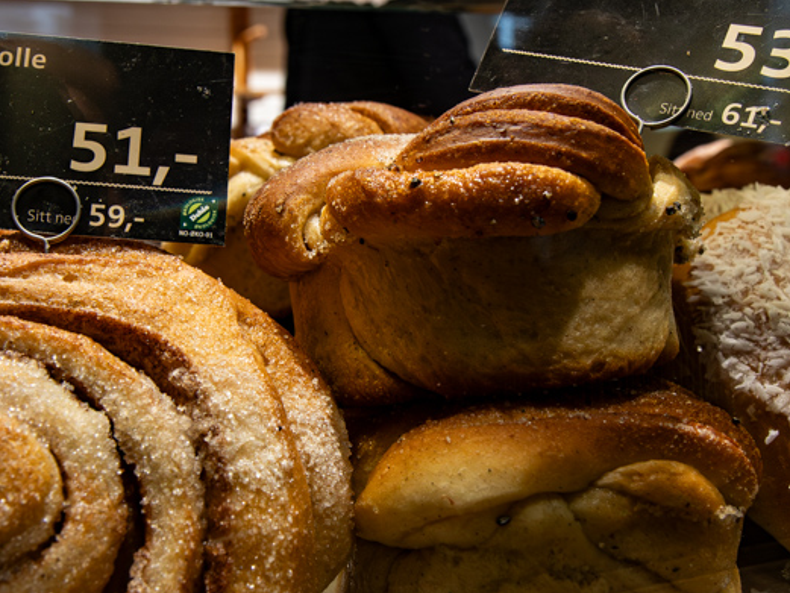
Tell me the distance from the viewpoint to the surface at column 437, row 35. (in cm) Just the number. 27.5
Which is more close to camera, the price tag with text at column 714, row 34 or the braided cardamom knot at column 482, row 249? braided cardamom knot
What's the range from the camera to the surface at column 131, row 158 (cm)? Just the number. 19.6
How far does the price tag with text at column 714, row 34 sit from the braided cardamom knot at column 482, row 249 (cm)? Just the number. 8.4
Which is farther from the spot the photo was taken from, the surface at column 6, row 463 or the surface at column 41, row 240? surface at column 41, row 240
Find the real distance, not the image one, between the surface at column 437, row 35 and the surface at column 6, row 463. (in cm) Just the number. 17.8
